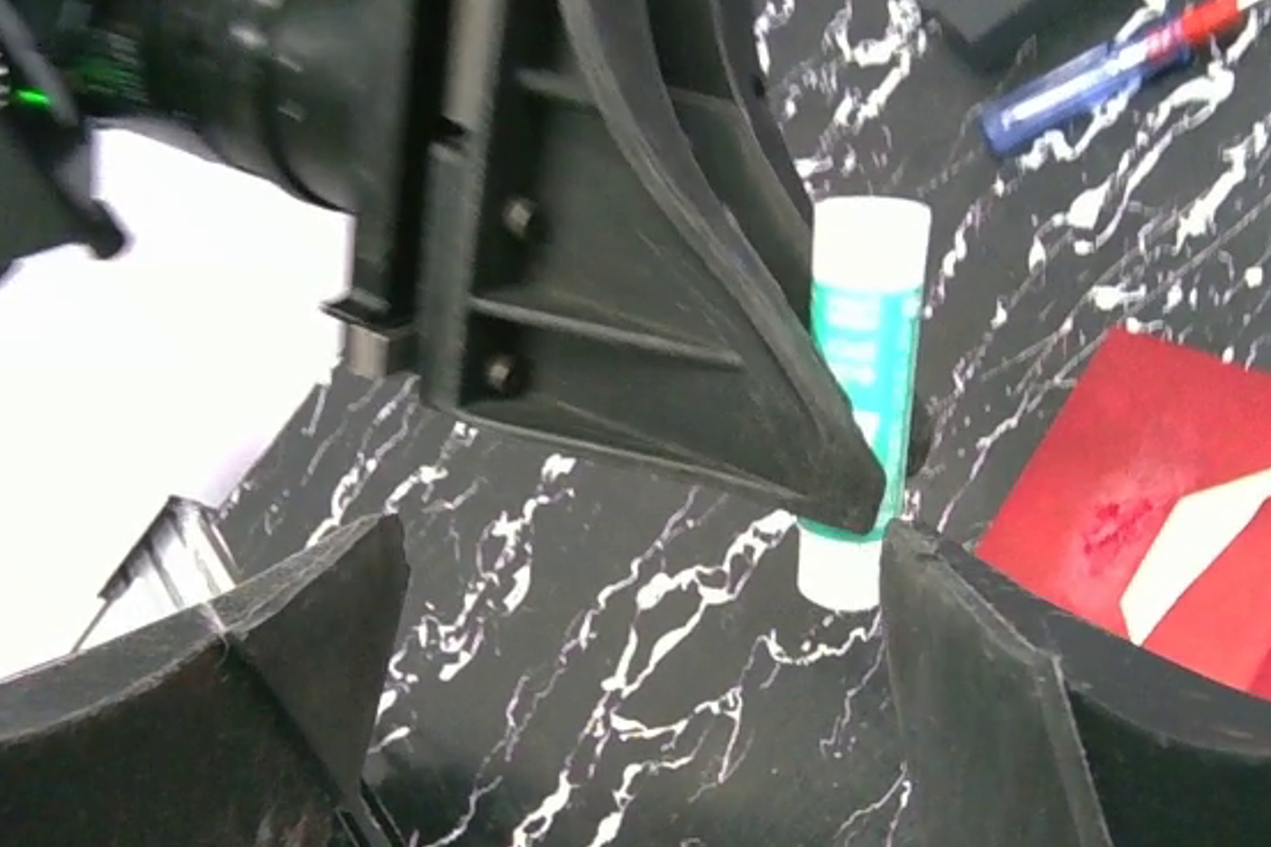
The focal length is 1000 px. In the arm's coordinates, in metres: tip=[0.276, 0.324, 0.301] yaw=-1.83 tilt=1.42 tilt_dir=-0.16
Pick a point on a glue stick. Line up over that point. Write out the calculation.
Glue stick: pixel (871, 229)
Spot straight below the gripper: (1079, 801)
Offset right in the image ≈ 0.038 m, after correcting for the viewing angle (in raw pixels, the point is left of the landing spot)
Offset up in the image ≈ 0.051 m
Image right, in the arm's axes = (cos(yaw), sin(yaw)) = (cos(-1.83), sin(-1.83)) = (-0.256, -0.967)
Image up, in the arm's axes = (-sin(yaw), cos(yaw)) = (0.967, -0.256)
Move = offset right × image right + offset up × image up = 0.038 × (-0.256, -0.967) + 0.051 × (0.967, -0.256) = (0.040, -0.050) m
Goal = tip + move = (0.276, 0.324) + (0.040, -0.050) = (0.316, 0.274) m
Length of the move = √(0.040² + (-0.050)²) = 0.064 m
Lined up before moving (within 0.02 m)? 0.064 ≥ 0.02, so no
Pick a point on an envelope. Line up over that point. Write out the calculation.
Envelope: pixel (1237, 516)
Spot straight below the gripper: (1079, 801)
Offset right in the image ≈ 0.076 m
Offset up in the image ≈ 0.092 m
Image right, in the arm's axes = (cos(yaw), sin(yaw)) = (cos(-1.83), sin(-1.83)) = (-0.256, -0.967)
Image up, in the arm's axes = (-sin(yaw), cos(yaw)) = (0.967, -0.256)
Move = offset right × image right + offset up × image up = 0.076 × (-0.256, -0.967) + 0.092 × (0.967, -0.256) = (0.070, -0.097) m
Goal = tip + move = (0.276, 0.324) + (0.070, -0.097) = (0.346, 0.227) m
Length of the move = √(0.070² + (-0.097)²) = 0.120 m
Lined up before moving (within 0.02 m)? 0.120 ≥ 0.02, so no
